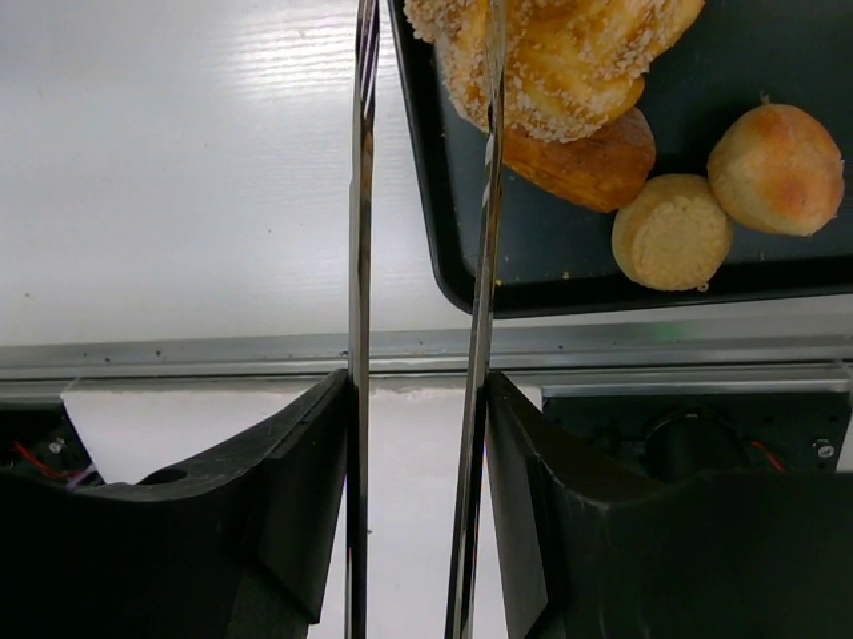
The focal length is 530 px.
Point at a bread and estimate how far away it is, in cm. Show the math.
Pixel: (777, 167)
Edges: (732, 126), (826, 220)
Span in pixels = √((826 − 732)² + (220 − 126)²) = 133 px
Real span ≈ 6.5 cm
Distance = focal length × real span ÷ span in pixels = 530 × 6.5 ÷ 133 = 25.9 cm
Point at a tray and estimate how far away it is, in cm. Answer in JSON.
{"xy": [787, 52], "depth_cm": 26.7}
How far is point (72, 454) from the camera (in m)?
0.47
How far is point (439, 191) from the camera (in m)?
0.32
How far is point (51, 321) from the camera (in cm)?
42.0
